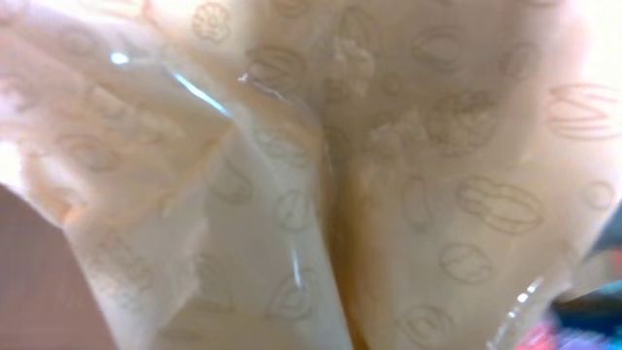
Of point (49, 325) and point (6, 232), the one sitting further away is point (6, 232).
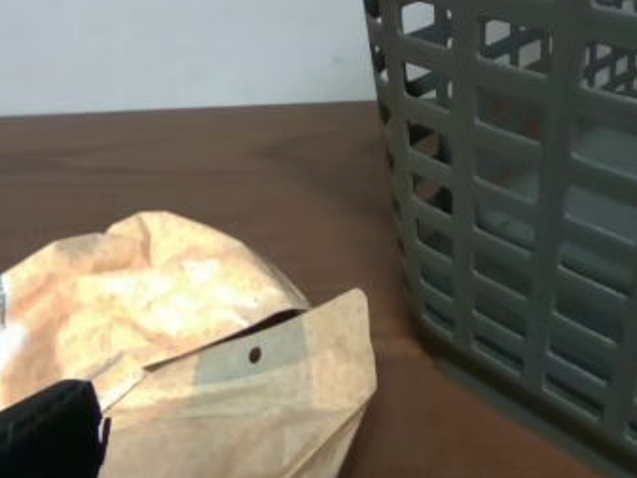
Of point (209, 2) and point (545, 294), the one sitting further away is point (209, 2).
